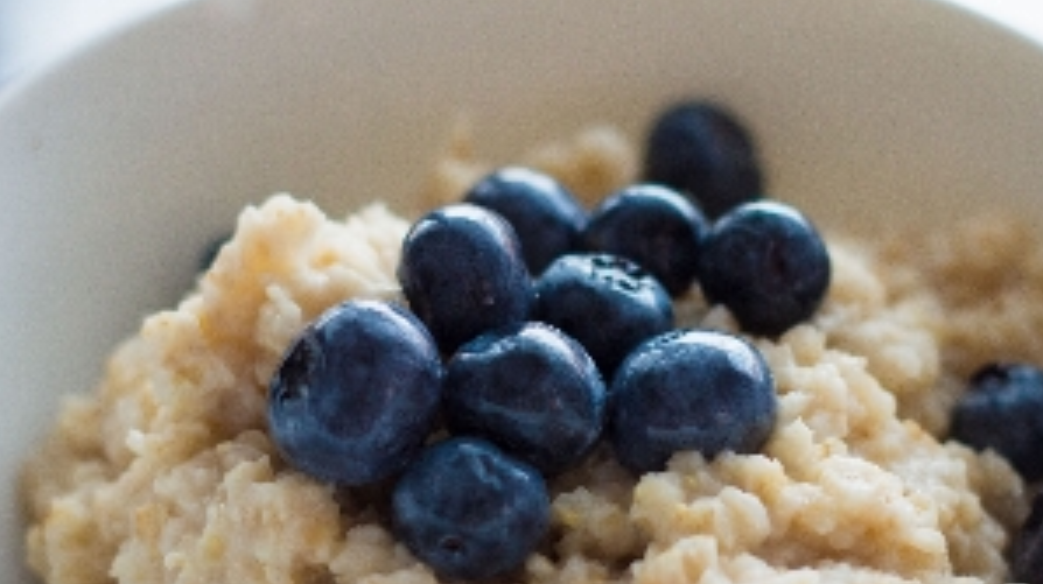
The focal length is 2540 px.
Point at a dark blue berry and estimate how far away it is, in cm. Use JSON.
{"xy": [355, 393], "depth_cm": 23.1}
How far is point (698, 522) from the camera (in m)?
0.228
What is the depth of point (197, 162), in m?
0.297
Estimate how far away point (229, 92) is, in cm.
29.6
